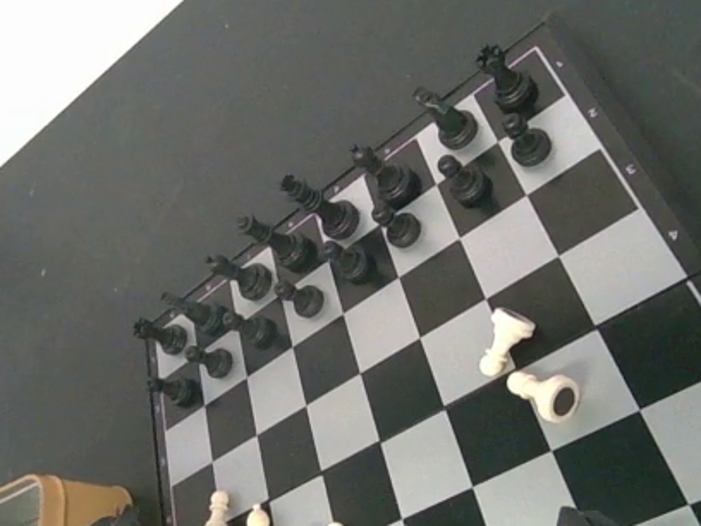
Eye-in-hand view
How much further away from here is pixel 181,152 than pixel 674,7?
About 19.9 centimeters further away.
How far away from the viewer does pixel 172,384 sit?
Pixel 172,384 sits about 34.9 centimeters away.
Give me the range from the camera to pixel 114,59.
66.8 centimeters.
